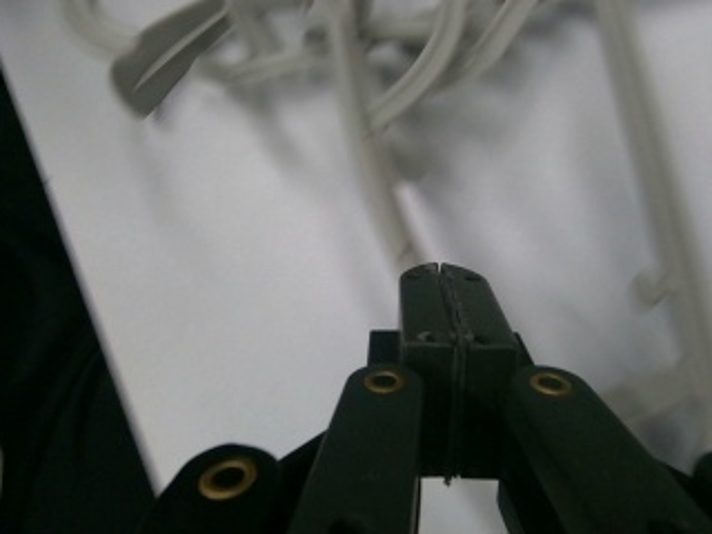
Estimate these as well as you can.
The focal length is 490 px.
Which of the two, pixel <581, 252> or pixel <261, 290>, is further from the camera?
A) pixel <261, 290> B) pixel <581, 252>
A
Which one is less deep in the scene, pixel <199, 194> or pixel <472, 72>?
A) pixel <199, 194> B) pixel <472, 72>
B
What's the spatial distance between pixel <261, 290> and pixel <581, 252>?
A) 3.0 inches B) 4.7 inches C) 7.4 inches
B
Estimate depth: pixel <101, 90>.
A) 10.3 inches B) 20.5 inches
A
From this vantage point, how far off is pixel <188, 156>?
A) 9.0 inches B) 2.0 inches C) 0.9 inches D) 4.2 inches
A
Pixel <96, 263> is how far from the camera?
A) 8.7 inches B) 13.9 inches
A
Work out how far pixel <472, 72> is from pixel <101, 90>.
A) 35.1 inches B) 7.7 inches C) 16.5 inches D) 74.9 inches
B
